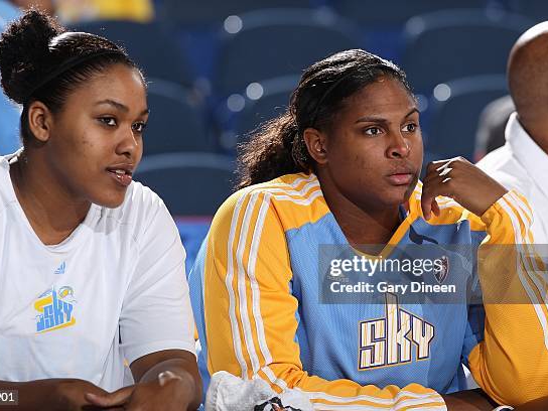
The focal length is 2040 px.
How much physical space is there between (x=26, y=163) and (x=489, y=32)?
5559 mm

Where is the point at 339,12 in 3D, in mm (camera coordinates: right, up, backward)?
(349, 1020, -10799)

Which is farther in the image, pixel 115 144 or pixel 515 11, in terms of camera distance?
pixel 515 11

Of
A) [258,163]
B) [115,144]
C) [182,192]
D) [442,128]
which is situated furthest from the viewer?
[442,128]

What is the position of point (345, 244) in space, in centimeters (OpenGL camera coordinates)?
(17, -9, -500)

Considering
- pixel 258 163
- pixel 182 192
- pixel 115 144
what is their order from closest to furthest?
1. pixel 115 144
2. pixel 258 163
3. pixel 182 192

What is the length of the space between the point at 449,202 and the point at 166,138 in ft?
11.1

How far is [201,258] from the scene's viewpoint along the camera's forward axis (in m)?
5.10

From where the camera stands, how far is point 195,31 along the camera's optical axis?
33.9 feet

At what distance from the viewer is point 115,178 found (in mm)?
4522

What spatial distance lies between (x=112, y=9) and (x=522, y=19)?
211 centimetres

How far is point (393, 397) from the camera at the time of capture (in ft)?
15.1

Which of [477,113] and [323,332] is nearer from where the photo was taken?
[323,332]

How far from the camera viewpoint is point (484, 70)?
32.8 ft

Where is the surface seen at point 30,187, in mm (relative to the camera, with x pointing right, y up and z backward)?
(-548, 40, -4595)

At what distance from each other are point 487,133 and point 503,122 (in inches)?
10.5

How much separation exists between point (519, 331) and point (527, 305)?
71 millimetres

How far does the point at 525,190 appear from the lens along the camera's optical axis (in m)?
5.93

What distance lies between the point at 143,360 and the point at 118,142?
19.2 inches

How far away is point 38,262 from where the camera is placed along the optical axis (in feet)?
14.7

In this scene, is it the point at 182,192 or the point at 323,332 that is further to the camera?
the point at 182,192

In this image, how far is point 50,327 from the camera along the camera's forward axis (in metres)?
4.48

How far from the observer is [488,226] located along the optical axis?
5.07 meters
